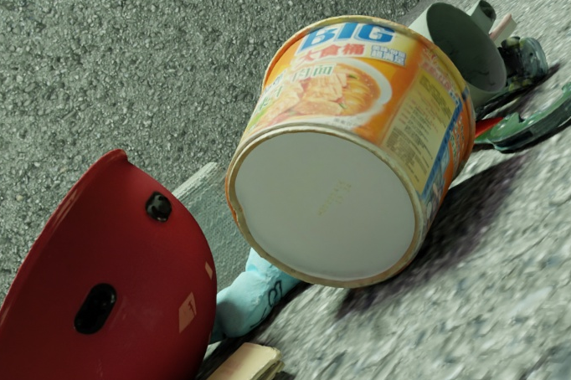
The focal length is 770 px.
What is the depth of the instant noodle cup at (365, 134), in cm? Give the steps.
Opposite edges: (412, 30), (283, 272)
True size ≈ 17.3 cm
Apparent size = √((412 - 283)² + (272 - 30)²) = 274 px
Distance from the camera = focal length · true size / apparent size = 770 · 17.3 / 274 = 48.6 cm
